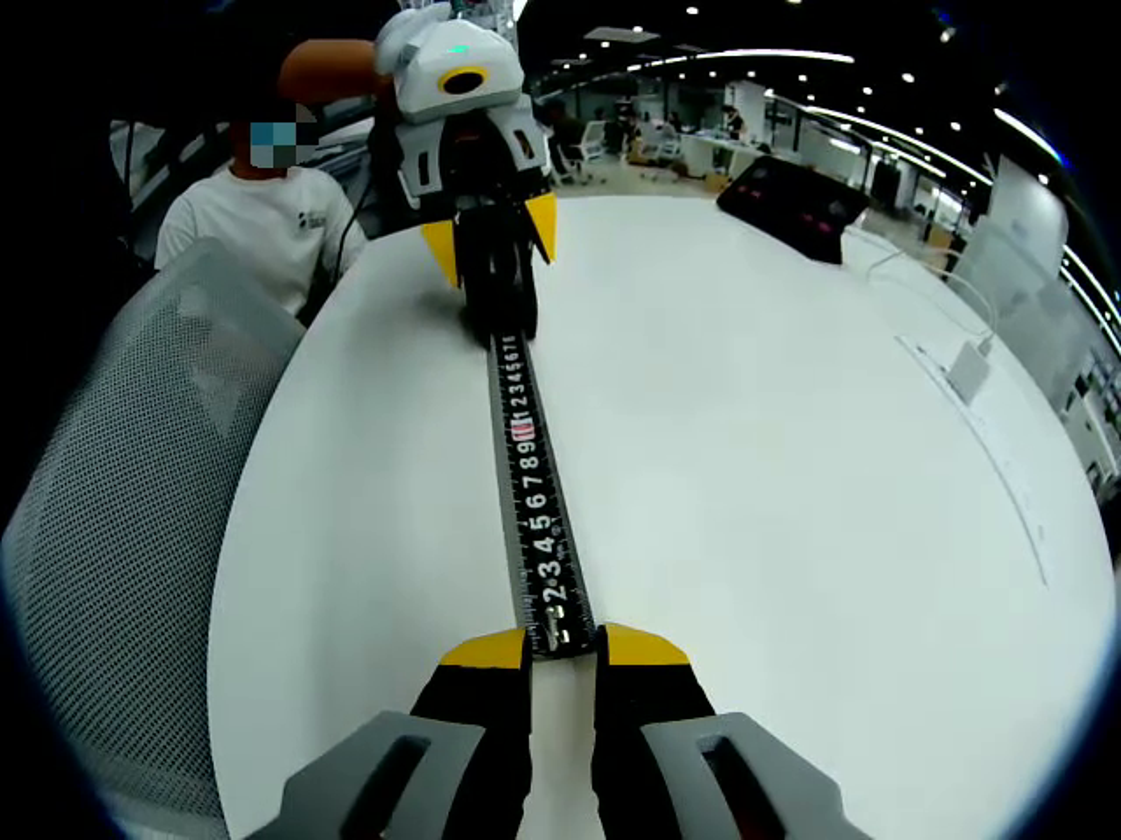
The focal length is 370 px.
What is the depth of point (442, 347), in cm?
24.9
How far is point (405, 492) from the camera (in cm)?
17.1
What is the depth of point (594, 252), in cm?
32.9
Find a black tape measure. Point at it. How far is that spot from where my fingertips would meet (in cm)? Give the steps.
Where the fingertips would meet: at (574, 614), depth ≈ 12.5 cm
Black tape measure: at (557, 622), depth ≈ 11.7 cm
Ahead = object depth - fingertip depth = 11.7 - 12.5 = -0.8 cm
Right of the fingertips ≈ -0.6 cm
Down from the fingertips ≈ -0.1 cm
Total distance = √(ahead² + right² + down²) = √((-0.8)² + (-0.6)² + (-0.1)²) = 1.0 cm
